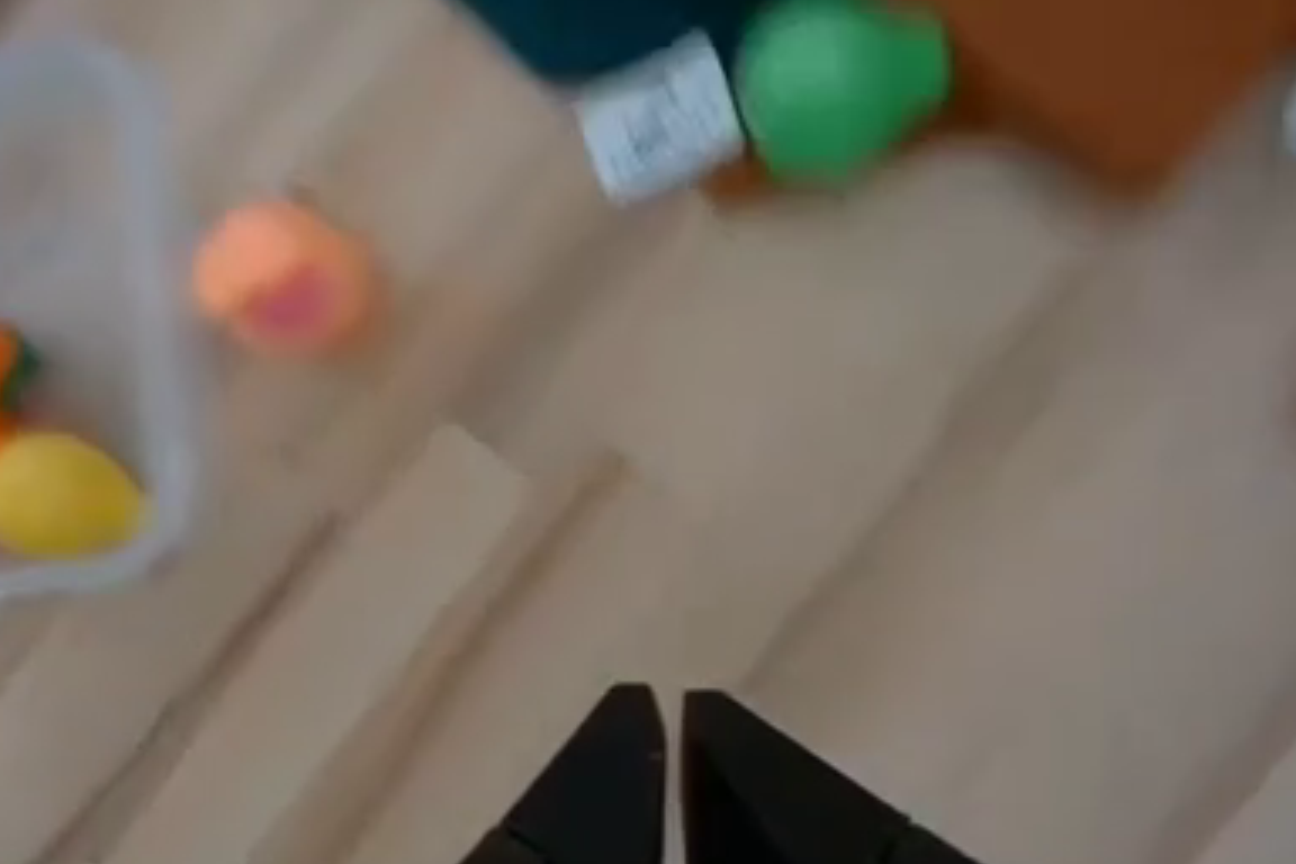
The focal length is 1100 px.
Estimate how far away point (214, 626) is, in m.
0.389
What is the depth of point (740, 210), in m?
0.363
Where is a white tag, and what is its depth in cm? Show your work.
Position in the image: (656, 109)
Edge pixels: (632, 64), (691, 181)
Apparent size = √((691 − 632)² + (181 − 64)²) = 131 px
Actual size ≈ 4.5 cm
Depth = focal length × actual size ÷ apparent size = 1100 × 4.5 ÷ 131 = 37.8 cm
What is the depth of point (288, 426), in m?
0.387
